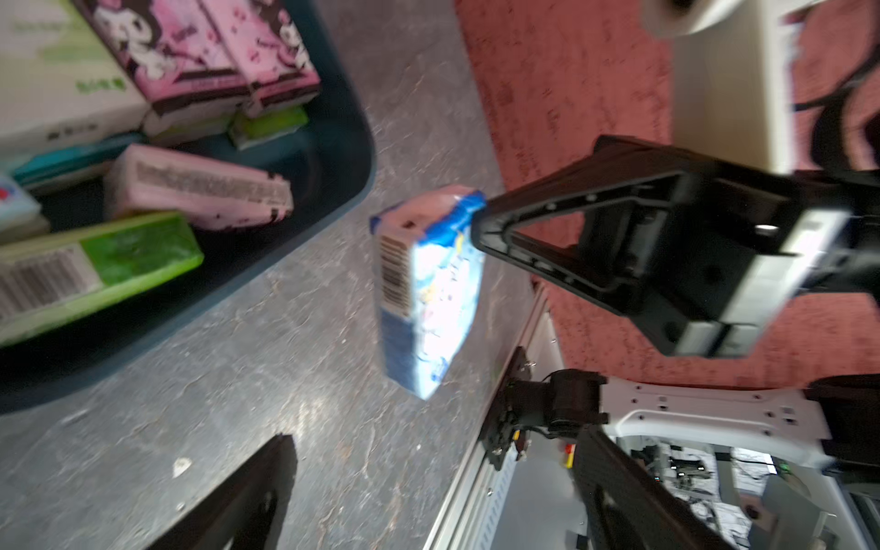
Quick sanity check: is the dark teal storage box at (343, 157) closer than 13 inches to the end effector tips? True or false?

true

